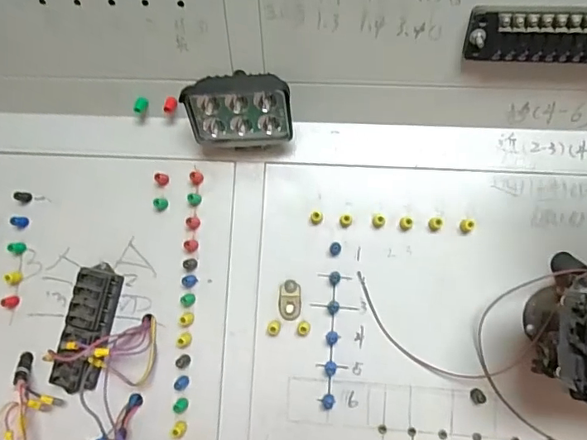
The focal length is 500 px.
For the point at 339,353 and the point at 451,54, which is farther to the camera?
the point at 339,353

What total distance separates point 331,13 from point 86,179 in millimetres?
340

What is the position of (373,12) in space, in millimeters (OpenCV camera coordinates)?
(78, -201, 481)

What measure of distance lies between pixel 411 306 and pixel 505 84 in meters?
0.257

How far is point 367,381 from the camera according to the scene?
547 millimetres

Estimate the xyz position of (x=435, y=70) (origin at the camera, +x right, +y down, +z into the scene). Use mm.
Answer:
(145, -154, 509)

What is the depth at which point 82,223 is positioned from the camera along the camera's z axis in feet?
1.935

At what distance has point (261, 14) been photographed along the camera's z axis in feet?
1.625

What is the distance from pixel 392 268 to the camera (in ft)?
1.822

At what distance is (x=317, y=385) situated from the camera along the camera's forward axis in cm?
55.0

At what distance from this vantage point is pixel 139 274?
581mm

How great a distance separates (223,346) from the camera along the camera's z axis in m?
0.568

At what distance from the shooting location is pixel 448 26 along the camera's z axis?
1.578 ft

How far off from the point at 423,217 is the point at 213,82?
272mm

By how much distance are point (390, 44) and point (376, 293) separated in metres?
0.265

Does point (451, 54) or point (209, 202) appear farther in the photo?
point (209, 202)

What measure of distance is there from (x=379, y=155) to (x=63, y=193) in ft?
1.243

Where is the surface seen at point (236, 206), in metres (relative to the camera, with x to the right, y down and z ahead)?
(-0.066, -0.016, 0.575)

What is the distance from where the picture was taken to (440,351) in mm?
545

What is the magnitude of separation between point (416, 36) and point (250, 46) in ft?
0.553

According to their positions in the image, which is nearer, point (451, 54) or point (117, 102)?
point (451, 54)
